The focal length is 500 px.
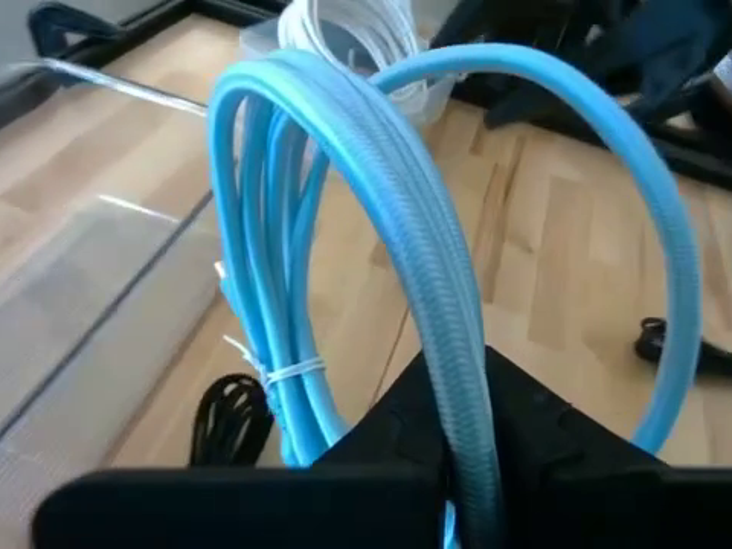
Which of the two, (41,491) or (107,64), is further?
(107,64)

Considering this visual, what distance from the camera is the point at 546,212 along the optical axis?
0.446m

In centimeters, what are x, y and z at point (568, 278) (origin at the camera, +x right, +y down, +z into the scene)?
(16.8, 0.3, 39.5)

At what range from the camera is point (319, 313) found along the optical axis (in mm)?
344

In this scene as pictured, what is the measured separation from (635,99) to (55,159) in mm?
413

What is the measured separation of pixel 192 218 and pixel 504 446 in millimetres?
354

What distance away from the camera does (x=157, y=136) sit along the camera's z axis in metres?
0.442

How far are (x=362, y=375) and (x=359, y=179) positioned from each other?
0.256 metres

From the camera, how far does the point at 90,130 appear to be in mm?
436

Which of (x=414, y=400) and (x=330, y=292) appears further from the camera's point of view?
(x=330, y=292)

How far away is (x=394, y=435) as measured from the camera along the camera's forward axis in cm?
6.6

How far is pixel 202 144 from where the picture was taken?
1.457 ft

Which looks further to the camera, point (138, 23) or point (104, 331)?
point (138, 23)

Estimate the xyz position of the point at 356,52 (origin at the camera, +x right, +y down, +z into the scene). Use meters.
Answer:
(-0.009, -0.220, 0.492)

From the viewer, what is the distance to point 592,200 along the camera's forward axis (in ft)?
1.535

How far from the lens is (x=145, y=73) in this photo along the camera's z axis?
0.499m

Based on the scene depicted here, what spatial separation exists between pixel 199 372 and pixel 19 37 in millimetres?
442

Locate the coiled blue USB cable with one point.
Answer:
(378, 229)
